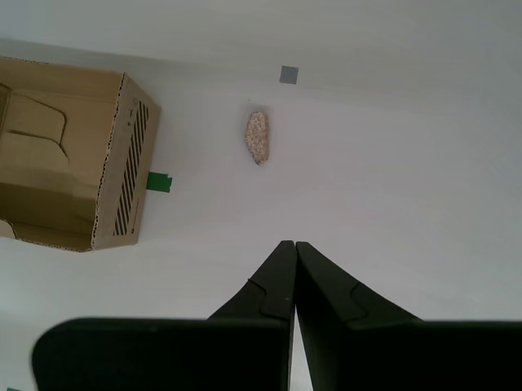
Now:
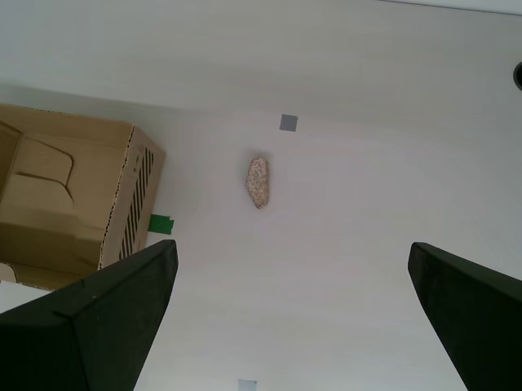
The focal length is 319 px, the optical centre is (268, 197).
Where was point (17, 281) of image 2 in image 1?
[16, 237]
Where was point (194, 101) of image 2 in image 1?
[189, 53]
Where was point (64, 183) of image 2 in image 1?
[58, 141]
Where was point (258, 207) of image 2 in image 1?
[257, 163]
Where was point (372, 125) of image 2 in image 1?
[377, 77]
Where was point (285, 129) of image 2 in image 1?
[285, 82]
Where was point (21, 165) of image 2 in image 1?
[12, 123]
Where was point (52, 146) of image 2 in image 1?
[43, 102]
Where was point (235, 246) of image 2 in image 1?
[235, 203]
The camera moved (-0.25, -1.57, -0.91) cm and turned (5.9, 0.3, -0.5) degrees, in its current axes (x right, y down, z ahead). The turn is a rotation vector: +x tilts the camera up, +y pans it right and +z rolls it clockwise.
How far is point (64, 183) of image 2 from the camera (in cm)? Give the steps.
Same point in image 1: (58, 141)
Lens distortion: small
Without the rotation = (58, 141) rotated by (-5.9, -0.3, 0.5) degrees = (59, 172)
Shift in y = 172 - 183 = -11 px
Pixels from centre = 172 - 197 = -25 px
Depth = (focal length * move down - pixels from centre * move ahead) / shift = (319 * (-1.57) - (-25) * (-0.91)) / (-11) = (-500.83 - 22.75) / (-11) = -523.58 / (-11) = 47.6 cm
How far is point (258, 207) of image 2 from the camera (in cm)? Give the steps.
Same point in image 1: (257, 163)
Lens distortion: small
Without the rotation = (257, 163) rotated by (-5.9, -0.3, 0.5) degrees = (256, 196)
Shift in y = 196 - 207 = -11 px
Pixels from centre = 196 - 197 = -1 px
Depth = (focal length * move down - pixels from centre * move ahead) / shift = (319 * (-1.57) - (-1) * (-0.91)) / (-11) = (-500.83 - 0.91) / (-11) = -501.74 / (-11) = 45.6 cm
